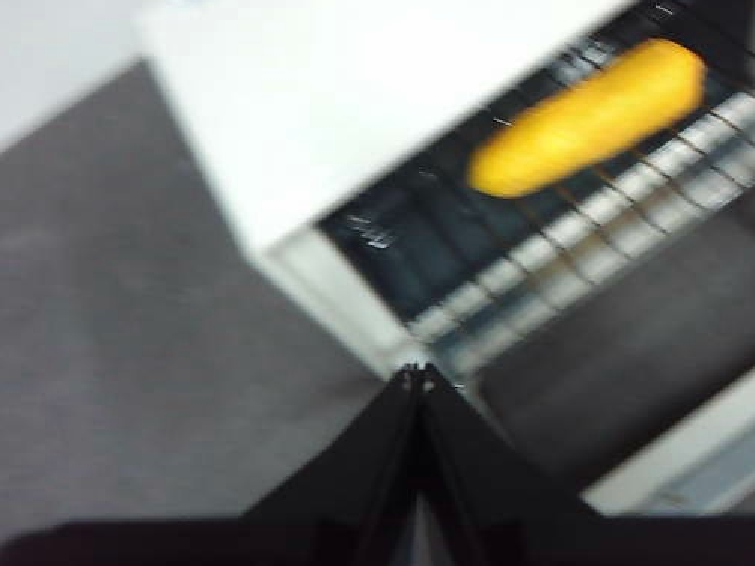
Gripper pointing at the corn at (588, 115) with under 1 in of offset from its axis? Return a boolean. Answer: false
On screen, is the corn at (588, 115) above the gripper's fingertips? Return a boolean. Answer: true
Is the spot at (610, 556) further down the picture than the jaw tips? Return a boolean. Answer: true
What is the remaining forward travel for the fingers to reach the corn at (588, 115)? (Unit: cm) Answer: 22.2 cm
